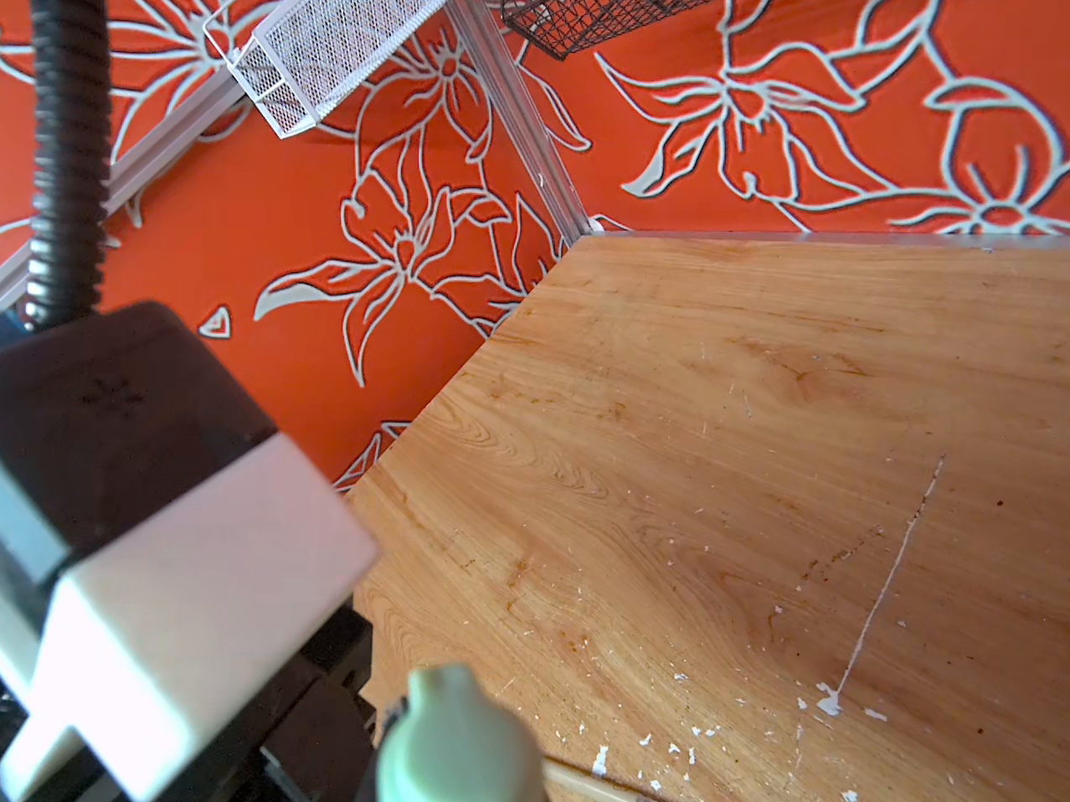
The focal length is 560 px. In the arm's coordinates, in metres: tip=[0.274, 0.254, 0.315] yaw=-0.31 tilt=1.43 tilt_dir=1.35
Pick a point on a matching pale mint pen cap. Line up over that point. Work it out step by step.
Matching pale mint pen cap: at (461, 796)
Spot straight below the gripper: (445, 740)
Error right in the picture ~ 0.019 m
Error up in the picture ~ -0.021 m
Picture right, in the arm's axes = (cos(yaw), sin(yaw)) = (cos(-0.31), sin(-0.31)) = (0.952, -0.305)
Picture up, in the arm's axes = (-sin(yaw), cos(yaw)) = (0.305, 0.952)
Move = error right * picture right + error up * picture up = 0.019 * (0.952, -0.305) + (-0.021) * (0.305, 0.952) = (0.012, -0.026) m
New position = tip + move = (0.274, 0.254) + (0.012, -0.026) = (0.286, 0.228) m
Length of the move = sqrt(0.012**2 + (-0.026)**2) = 0.029 m
Lined up before moving (within 0.02 m)? 0.029 >= 0.02, so no
